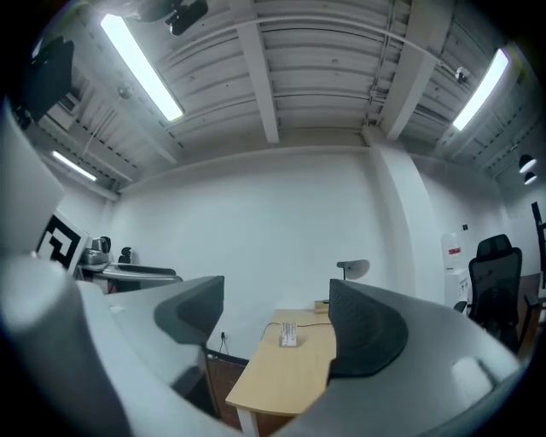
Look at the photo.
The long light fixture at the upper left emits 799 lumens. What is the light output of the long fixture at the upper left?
The fixture emits 799 lumens.

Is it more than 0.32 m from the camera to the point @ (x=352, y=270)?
yes

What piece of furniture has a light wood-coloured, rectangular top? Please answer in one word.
Table

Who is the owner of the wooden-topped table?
The photo does not show who owns the table.

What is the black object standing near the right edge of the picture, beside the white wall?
It is an office chair.

